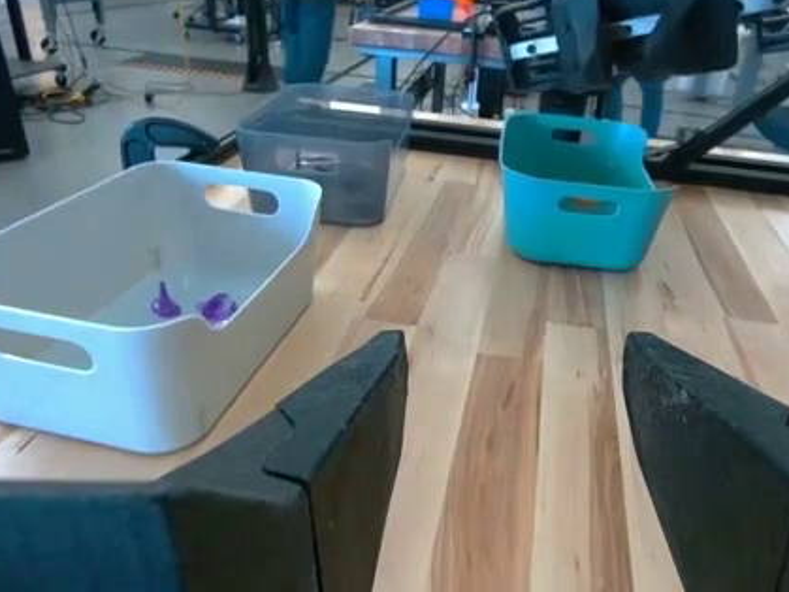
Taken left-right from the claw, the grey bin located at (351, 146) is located 4.3 in to the left.
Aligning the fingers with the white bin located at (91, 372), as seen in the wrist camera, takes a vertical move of 3.5 in down.
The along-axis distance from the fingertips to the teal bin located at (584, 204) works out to 15.1 in.
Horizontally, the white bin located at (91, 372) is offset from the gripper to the left.
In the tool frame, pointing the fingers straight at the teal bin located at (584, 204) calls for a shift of 3.3 in to the right and 2.9 in down.
